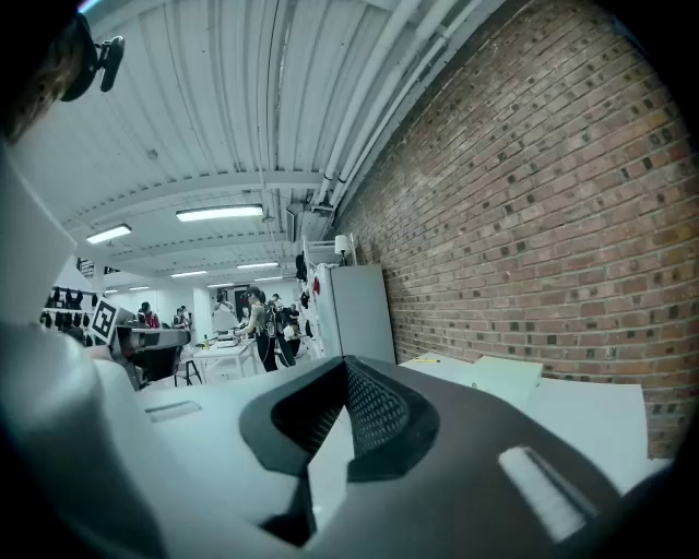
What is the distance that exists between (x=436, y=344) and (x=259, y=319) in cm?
206.1

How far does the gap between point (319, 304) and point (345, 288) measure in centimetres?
36.9

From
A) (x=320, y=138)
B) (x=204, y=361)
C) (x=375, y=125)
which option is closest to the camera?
(x=375, y=125)

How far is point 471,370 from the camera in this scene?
623mm

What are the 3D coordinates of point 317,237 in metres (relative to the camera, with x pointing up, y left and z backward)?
(0.845, 0.680, -3.333)

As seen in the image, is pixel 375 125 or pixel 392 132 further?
pixel 392 132

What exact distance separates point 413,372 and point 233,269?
463.7 centimetres

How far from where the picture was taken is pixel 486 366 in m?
0.599

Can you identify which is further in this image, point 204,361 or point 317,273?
point 204,361

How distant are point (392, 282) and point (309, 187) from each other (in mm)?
1604

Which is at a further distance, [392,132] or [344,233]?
[344,233]

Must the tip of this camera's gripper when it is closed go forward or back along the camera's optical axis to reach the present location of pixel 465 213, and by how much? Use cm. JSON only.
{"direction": "forward", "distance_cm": 64.5}

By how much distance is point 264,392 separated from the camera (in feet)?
0.195

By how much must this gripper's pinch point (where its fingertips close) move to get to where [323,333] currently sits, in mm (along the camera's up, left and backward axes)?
(-490, 250, -1453)

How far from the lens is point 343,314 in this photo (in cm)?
129.5

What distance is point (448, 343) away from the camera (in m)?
0.945

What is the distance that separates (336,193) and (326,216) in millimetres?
698

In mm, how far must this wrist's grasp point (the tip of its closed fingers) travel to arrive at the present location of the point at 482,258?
920

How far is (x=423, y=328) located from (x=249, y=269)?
4035 mm

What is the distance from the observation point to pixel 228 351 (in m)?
1.627

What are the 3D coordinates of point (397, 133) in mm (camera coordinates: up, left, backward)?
(1212, -393, -1097)

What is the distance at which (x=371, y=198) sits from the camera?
162.3cm

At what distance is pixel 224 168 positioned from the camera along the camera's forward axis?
4.916 ft

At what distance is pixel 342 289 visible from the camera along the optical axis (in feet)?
4.350

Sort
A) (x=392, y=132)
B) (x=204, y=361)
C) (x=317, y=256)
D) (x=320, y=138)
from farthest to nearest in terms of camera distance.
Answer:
(x=204, y=361)
(x=317, y=256)
(x=320, y=138)
(x=392, y=132)

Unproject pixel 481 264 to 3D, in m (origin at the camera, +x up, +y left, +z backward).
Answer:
(0.069, -0.672, -0.717)

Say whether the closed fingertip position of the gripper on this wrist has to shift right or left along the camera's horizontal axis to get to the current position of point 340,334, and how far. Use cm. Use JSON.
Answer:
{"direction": "left", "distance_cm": 7.1}
